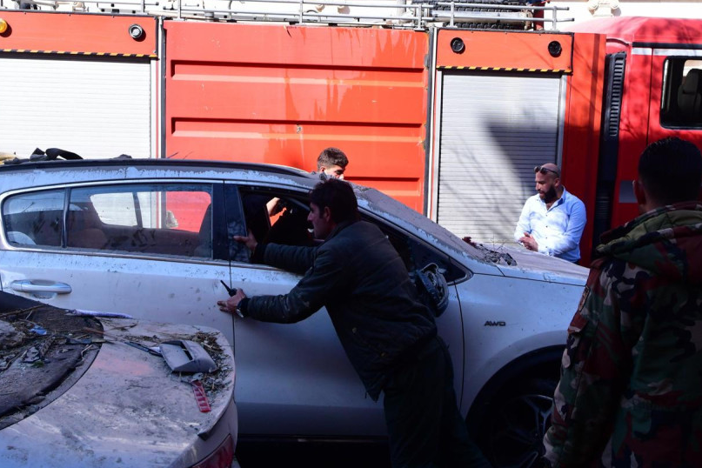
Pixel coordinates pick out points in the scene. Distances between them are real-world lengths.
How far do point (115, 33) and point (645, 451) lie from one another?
5854mm

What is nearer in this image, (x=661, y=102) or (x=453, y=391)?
(x=453, y=391)

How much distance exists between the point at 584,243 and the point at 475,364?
10.7ft

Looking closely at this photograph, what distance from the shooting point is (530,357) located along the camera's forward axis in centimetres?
418

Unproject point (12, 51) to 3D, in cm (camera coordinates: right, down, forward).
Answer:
(-273, -147, 694)

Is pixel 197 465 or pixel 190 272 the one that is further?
pixel 190 272

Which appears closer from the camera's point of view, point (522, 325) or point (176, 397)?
point (176, 397)

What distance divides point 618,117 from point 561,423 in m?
5.30

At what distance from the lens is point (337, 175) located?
621 cm

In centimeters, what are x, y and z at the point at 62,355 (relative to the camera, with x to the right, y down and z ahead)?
(-90, 38, 269)

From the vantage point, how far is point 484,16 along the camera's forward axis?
23.8 feet

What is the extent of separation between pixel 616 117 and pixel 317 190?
4.19 m

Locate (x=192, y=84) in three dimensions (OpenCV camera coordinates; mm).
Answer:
(-1301, -1229, 7025)

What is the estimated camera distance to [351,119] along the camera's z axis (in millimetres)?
7153

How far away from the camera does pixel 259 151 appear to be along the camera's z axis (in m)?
7.07

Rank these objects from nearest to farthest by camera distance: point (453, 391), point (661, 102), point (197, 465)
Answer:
point (197, 465) → point (453, 391) → point (661, 102)

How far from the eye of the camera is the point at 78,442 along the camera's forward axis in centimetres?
211

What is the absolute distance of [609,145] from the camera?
7.22 metres

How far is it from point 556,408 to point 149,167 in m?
2.65

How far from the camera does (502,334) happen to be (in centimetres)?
417

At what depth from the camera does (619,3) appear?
17.7m

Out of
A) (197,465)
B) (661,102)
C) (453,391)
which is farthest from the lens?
(661,102)

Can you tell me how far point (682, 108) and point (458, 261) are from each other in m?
3.77
